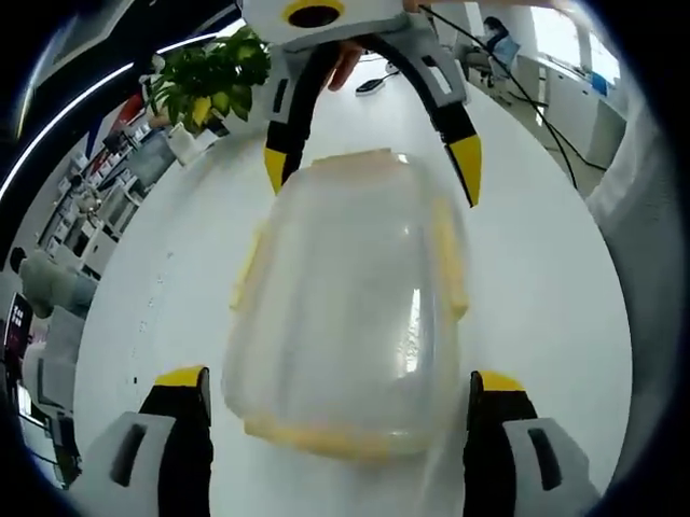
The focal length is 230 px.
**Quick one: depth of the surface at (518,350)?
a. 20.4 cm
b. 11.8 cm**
b

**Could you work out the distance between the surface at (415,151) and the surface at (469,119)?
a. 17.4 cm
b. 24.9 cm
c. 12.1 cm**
a

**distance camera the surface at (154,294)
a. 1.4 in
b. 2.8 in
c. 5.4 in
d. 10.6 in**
d

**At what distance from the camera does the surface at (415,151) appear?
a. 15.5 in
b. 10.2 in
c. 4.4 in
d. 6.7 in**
b

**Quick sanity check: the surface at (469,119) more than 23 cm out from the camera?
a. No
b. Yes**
a

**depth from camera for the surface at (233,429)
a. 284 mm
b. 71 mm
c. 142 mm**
c

